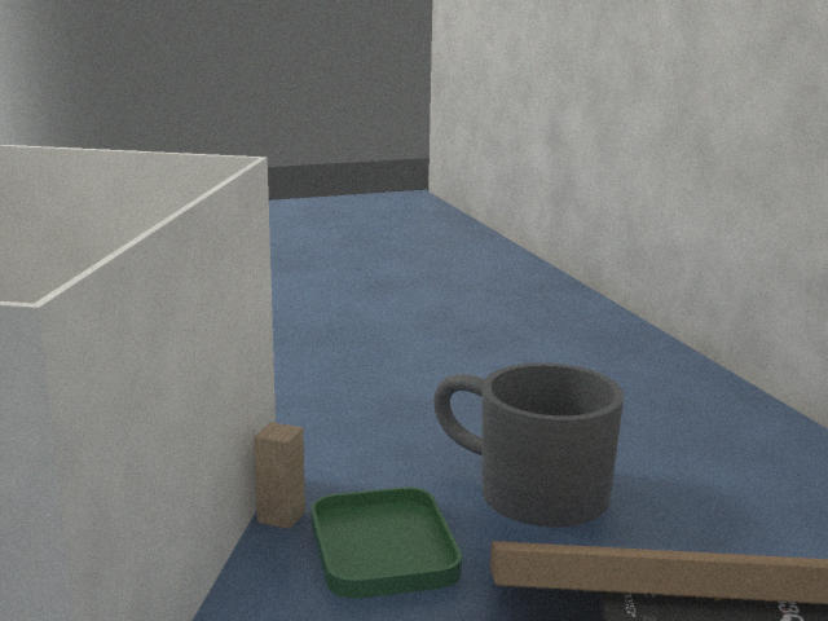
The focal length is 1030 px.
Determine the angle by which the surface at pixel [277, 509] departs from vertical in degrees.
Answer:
about 0 deg
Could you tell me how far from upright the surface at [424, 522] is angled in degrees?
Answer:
about 90 deg
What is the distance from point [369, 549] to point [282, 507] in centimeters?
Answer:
about 5.2 cm
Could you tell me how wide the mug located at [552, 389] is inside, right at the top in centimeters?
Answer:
about 6.8 cm
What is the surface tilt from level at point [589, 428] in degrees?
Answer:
about 88 deg
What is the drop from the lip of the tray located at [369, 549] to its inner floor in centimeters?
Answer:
about 0.8 cm
